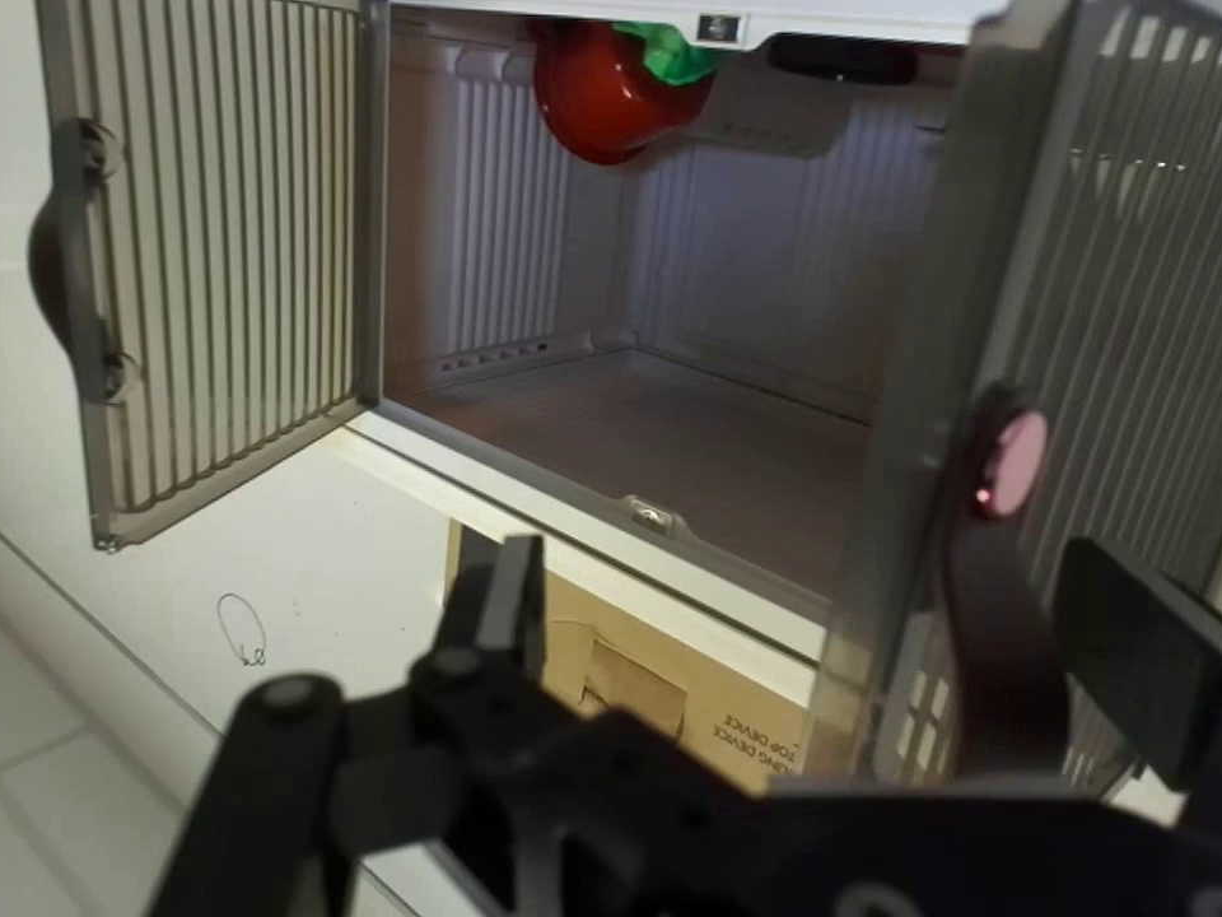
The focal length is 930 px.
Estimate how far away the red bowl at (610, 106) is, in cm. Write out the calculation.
Actual span ≈ 8.9 cm
Edges: (536, 59), (670, 130)
Span in pixels = √((670 − 536)² + (130 − 59)²) = 152 px
Depth = focal length × actual span ÷ span in pixels = 930 × 8.9 ÷ 152 = 54.5 cm
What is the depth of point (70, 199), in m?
0.301
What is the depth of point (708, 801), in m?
0.086
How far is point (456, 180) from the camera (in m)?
0.552
